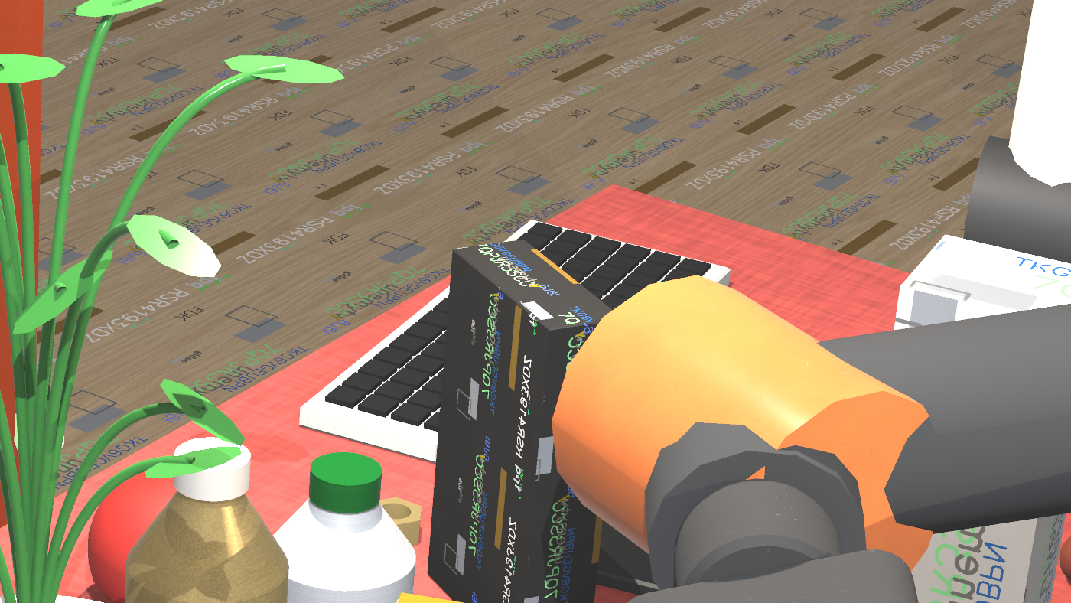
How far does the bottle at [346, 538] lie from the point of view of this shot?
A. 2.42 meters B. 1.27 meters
B
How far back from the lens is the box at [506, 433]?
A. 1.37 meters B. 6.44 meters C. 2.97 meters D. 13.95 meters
A
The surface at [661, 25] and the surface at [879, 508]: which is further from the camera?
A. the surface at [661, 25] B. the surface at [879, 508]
A
